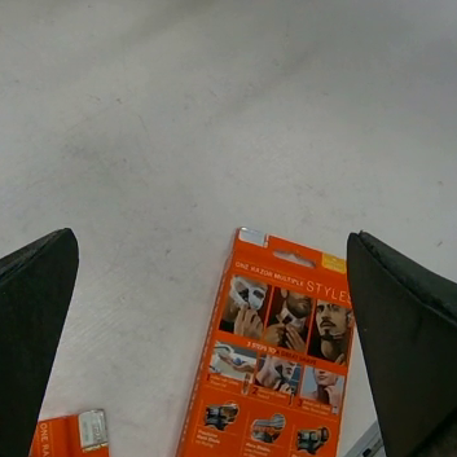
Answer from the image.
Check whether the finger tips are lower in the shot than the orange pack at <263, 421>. No.
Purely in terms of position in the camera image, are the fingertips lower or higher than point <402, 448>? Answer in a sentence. The fingertips are higher in the camera image.
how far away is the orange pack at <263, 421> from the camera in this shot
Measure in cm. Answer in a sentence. The camera is 33cm from the orange pack at <263, 421>.
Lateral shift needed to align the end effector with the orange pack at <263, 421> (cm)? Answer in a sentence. It comes to 3cm right.
